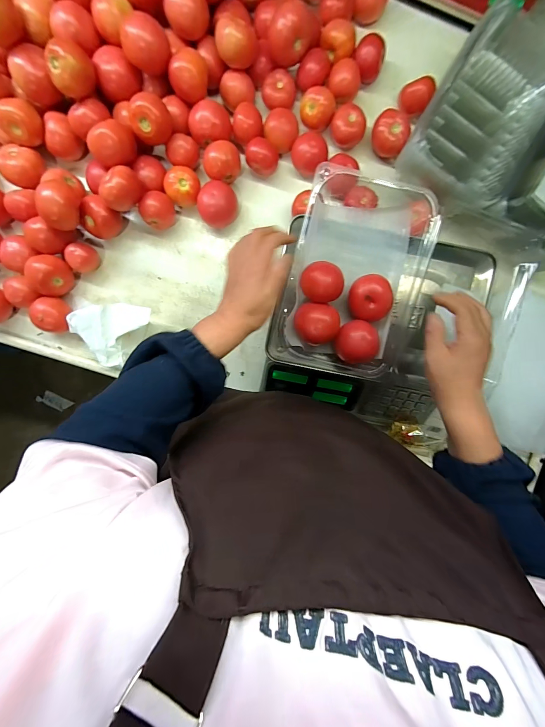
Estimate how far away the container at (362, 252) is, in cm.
45.5
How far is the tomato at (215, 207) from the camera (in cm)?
57.4
